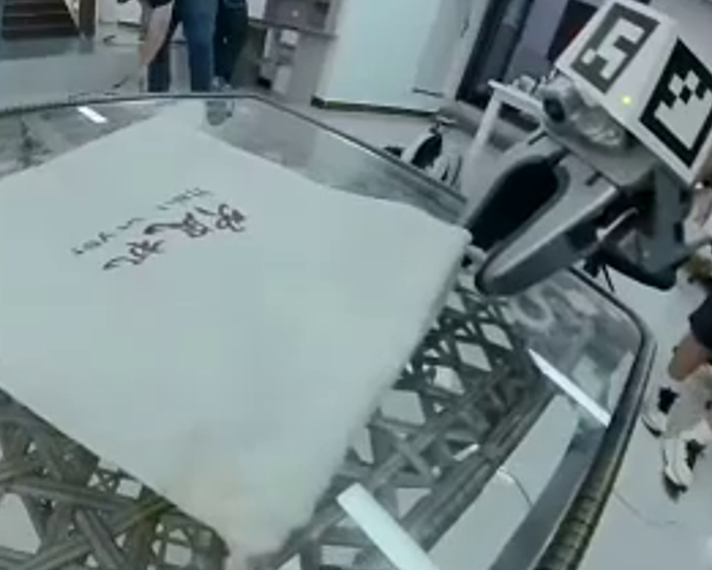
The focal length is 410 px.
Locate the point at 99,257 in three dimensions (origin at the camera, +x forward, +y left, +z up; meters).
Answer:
(0.180, 0.124, 0.018)

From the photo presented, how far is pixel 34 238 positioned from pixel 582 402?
0.337m

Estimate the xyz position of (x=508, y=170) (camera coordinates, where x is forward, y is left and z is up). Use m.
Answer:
(0.291, -0.106, 0.080)

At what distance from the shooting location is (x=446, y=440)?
187 mm

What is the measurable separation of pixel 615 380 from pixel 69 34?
5.921 metres

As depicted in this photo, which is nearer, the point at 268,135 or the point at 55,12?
the point at 268,135

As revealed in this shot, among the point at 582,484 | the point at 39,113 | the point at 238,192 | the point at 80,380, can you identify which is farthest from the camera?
the point at 39,113

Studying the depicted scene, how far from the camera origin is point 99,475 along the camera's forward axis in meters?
0.112

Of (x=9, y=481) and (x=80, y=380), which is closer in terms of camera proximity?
(x=9, y=481)

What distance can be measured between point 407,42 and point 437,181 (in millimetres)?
4768

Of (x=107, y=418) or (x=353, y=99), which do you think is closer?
(x=107, y=418)

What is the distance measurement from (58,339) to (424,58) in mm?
5566

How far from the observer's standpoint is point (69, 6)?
3934 mm

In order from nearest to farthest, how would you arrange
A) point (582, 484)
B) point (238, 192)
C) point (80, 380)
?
point (80, 380) → point (582, 484) → point (238, 192)

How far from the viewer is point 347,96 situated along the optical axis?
427.0cm

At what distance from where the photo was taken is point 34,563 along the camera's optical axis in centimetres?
8.2

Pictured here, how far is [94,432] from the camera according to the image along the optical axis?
4.63 inches

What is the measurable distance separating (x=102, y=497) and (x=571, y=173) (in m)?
0.300

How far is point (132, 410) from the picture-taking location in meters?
0.128

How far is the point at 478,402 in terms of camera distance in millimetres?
218

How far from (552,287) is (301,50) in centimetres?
408.9

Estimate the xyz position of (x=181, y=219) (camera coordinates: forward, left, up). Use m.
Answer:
(0.225, 0.098, 0.041)

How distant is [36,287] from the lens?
0.152m
